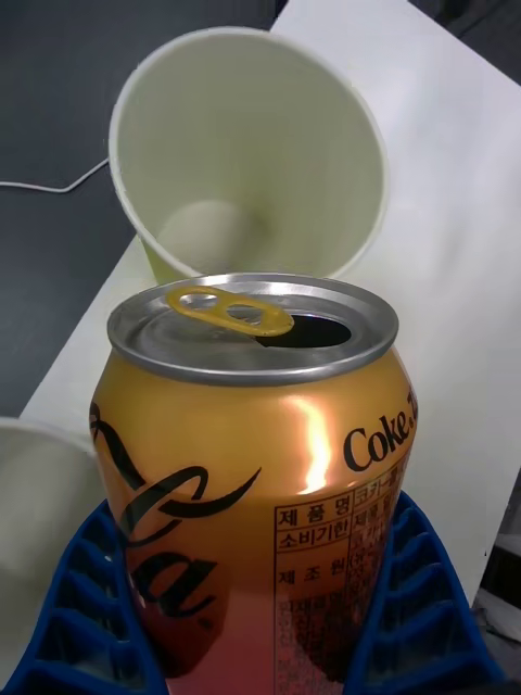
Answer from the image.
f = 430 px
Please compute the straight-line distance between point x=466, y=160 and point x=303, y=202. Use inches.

Roughly 15in.

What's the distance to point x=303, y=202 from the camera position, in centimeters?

Roughly 45cm.

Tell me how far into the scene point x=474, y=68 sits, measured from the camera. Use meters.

Roughly 0.69m.

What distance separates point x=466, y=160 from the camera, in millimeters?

Roughly 660mm.

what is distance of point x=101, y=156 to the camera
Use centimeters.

Roughly 129cm.

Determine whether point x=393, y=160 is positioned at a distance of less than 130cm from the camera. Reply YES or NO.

YES.

